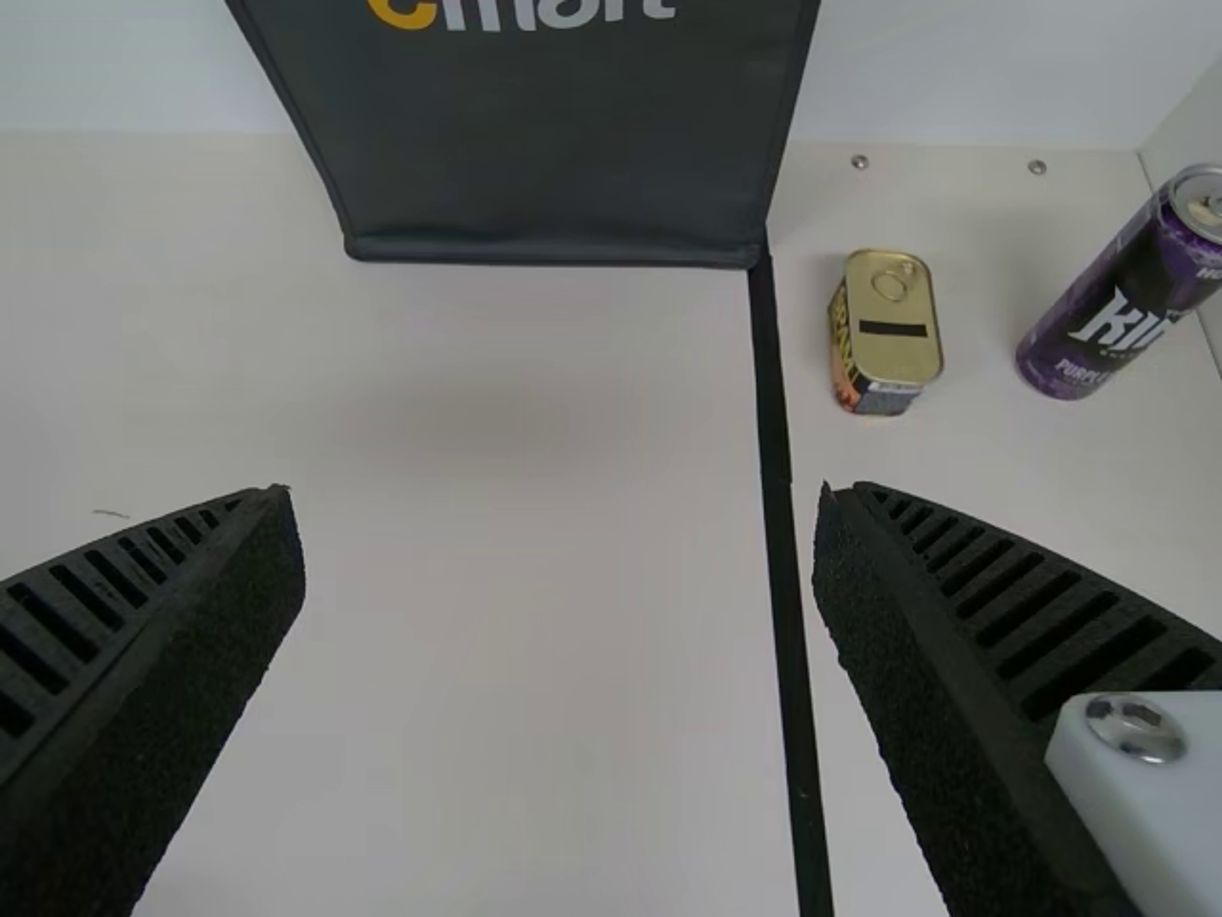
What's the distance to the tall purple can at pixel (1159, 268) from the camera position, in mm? Roughly 389 mm from the viewpoint.
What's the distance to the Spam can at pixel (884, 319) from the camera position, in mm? Roughly 472 mm from the viewpoint.
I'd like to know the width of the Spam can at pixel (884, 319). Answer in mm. Probably around 65 mm.
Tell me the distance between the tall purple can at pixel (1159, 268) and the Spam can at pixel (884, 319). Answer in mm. My estimate is 143 mm.
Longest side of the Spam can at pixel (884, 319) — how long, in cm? It comes to about 11.0 cm.
